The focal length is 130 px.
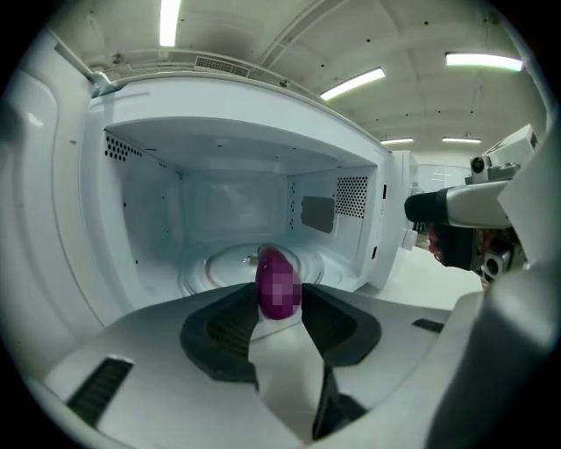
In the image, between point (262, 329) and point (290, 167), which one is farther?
point (290, 167)

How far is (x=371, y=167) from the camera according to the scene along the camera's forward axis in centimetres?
16.3

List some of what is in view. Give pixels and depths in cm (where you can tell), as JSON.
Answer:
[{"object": "eggplant", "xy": [279, 281]}, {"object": "microwave", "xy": [229, 206], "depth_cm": 33.6}]

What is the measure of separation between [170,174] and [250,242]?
0.773 ft

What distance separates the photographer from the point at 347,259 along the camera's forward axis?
0.215 metres

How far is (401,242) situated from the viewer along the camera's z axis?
0.177 metres

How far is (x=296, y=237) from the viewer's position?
36.5cm

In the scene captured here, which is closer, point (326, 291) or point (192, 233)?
point (326, 291)

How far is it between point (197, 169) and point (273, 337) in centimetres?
34.0

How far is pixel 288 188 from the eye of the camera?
0.385 metres

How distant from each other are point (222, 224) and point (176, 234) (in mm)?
117

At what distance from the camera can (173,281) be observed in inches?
6.04

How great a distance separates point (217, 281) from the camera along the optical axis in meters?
0.181

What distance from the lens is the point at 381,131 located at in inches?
140.22

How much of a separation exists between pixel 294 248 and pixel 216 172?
26.7cm

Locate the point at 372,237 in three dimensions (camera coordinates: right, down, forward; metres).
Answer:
(0.148, 0.025, 0.183)

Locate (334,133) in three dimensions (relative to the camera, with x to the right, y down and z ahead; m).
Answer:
(0.053, -0.084, 0.108)
